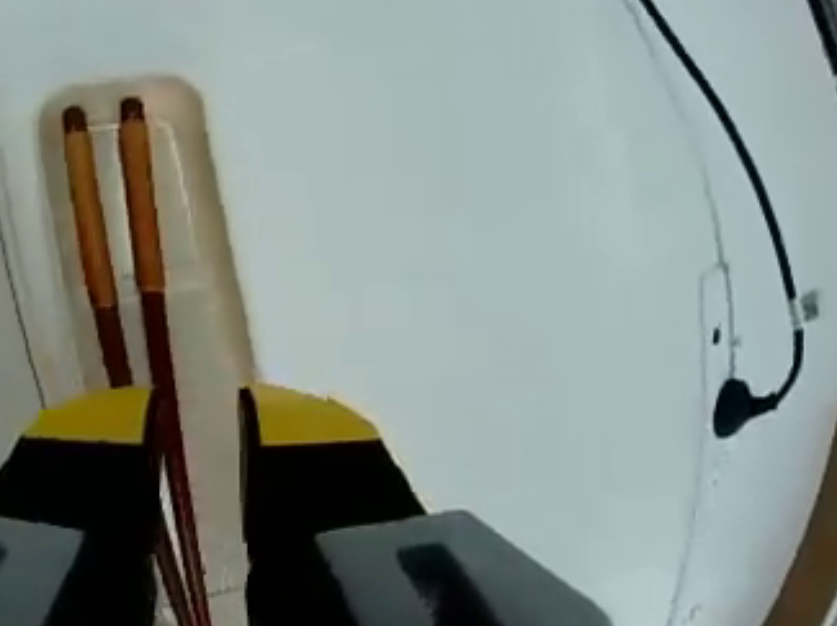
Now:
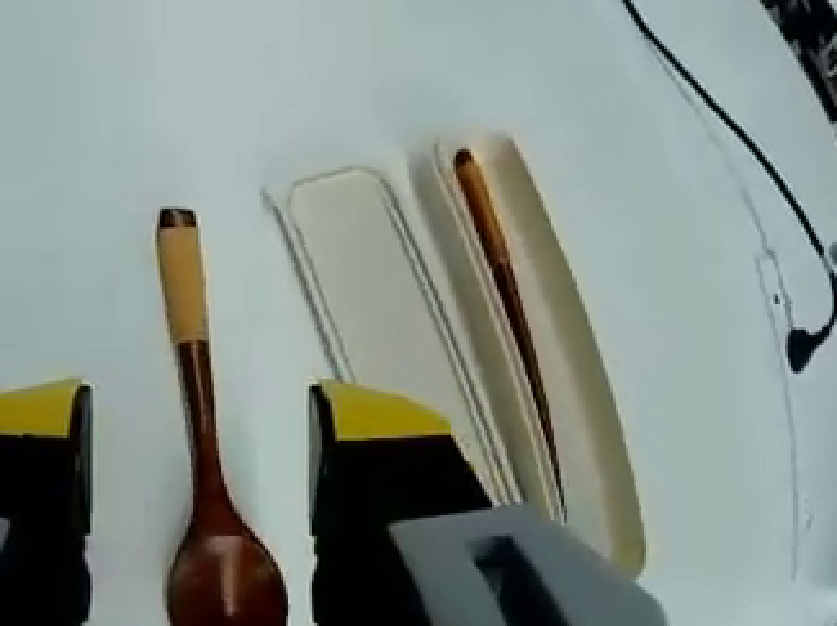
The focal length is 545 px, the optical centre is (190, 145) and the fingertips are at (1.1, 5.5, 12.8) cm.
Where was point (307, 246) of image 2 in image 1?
out of view
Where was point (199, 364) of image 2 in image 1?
out of view
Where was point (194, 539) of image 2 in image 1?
out of view
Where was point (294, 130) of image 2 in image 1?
out of view
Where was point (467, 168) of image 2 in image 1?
[132, 124]
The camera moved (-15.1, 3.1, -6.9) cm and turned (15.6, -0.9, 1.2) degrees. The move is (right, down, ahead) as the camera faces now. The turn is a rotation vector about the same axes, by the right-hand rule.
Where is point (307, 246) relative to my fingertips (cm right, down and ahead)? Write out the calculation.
Same point in image 1: out of view, so can't triangulate
Depth by eye ~ 21.7 cm
Right of the camera ~ 4.8 cm
Down from the camera ~ 4.1 cm
Offset = (right, down, depth) - fingertips = (4.8, 4.1, 21.7) - (1.1, 5.5, 12.8) = (3.7, -1.4, 8.9) cm
Is that point where the fingertips would close? no
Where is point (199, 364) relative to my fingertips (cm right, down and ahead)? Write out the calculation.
Same point in image 1: out of view, so can't triangulate
Depth by eye ~ 18.3 cm
Right of the camera ~ 0.3 cm
Down from the camera ~ 7.8 cm
Offset = (right, down, depth) - fingertips = (0.3, 7.8, 18.3) - (1.1, 5.5, 12.8) = (-0.8, 2.3, 5.5) cm
Is that point where the fingertips would close? no
